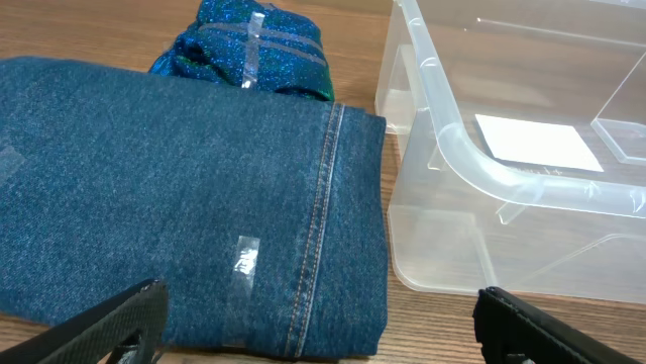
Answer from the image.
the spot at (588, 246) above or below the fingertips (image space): Above.
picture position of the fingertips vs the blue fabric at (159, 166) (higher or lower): Lower.
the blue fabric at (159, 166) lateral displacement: Left 0.099 m.
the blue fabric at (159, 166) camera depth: 0.197 m.
